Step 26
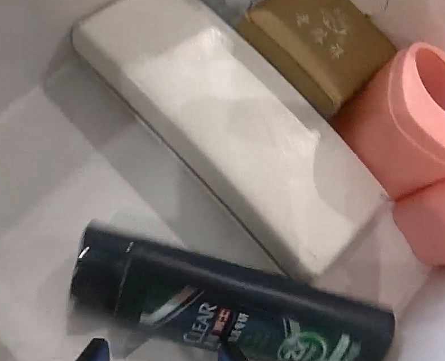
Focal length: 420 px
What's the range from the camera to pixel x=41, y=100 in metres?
Approximately 0.185 m
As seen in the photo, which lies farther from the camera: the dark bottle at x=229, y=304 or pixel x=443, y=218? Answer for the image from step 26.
Pixel x=443, y=218
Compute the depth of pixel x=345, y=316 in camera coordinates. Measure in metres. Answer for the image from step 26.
Approximately 0.154 m
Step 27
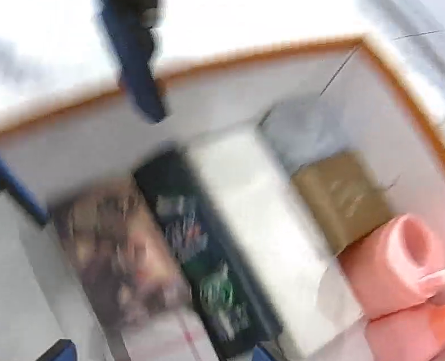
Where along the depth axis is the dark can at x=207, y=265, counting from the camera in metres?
Approximately 0.242 m
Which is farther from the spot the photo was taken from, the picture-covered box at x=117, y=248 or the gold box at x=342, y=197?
The gold box
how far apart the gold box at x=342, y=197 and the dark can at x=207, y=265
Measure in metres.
Approximately 0.108 m
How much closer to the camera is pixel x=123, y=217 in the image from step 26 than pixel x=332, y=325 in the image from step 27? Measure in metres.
0.073 m
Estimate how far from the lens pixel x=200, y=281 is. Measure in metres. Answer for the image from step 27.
Approximately 0.242 m
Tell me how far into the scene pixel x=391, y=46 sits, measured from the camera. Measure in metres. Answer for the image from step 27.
Approximately 0.467 m
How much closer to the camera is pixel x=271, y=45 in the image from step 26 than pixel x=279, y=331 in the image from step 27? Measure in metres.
0.052 m
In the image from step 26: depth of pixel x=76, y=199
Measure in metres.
Approximately 0.177 m
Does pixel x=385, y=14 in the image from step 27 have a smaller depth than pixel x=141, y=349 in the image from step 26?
Nope
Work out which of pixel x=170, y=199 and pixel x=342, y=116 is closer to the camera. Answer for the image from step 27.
Pixel x=170, y=199
